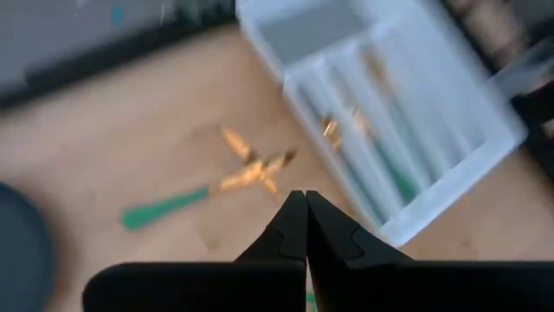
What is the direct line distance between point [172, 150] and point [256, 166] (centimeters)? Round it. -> roughly 11 centimeters
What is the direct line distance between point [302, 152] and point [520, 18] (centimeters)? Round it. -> roughly 58 centimeters
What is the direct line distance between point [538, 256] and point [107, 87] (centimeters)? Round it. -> roughly 70 centimeters
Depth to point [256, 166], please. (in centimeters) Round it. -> roughly 37 centimeters
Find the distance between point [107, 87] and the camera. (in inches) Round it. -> roughly 14 inches
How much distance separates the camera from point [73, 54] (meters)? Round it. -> roughly 0.35 meters
